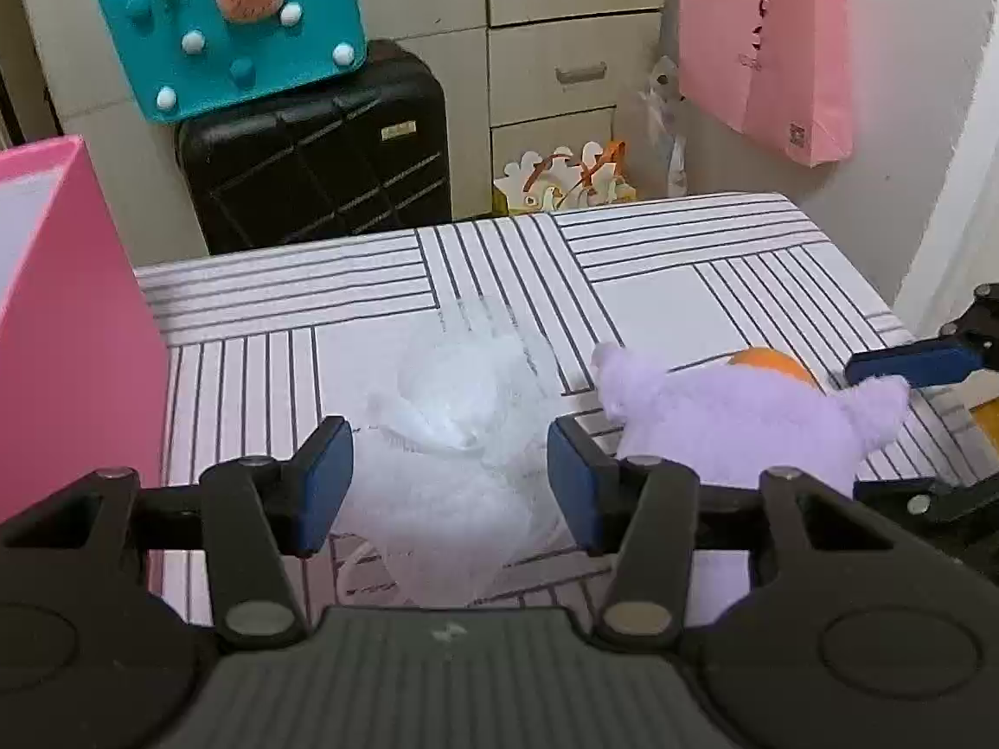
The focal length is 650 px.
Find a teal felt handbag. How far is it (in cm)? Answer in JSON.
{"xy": [237, 15], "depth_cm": 66.6}
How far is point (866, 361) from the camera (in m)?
0.227
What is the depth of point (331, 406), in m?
0.247
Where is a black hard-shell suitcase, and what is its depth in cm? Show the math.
Position in the image: (315, 171)
Opposite edges: (177, 163), (446, 126)
Span in pixels = √((446 - 177)² + (163 - 126)²) = 272 px
Real span ≈ 35.5 cm
Depth = focal length × real span / span in pixels = 650 × 35.5 / 272 = 84.8 cm
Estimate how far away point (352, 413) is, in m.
0.244
